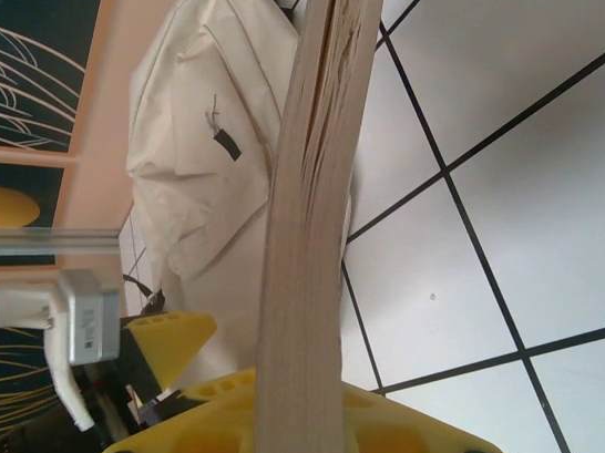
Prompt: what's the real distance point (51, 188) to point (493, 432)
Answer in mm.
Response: 747 millimeters

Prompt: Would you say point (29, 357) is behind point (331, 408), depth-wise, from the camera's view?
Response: yes

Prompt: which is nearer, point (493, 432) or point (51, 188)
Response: point (493, 432)

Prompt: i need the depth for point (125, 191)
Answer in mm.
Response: 783 millimeters

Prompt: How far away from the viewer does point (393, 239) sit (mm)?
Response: 271 millimeters

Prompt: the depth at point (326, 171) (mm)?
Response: 77 millimeters

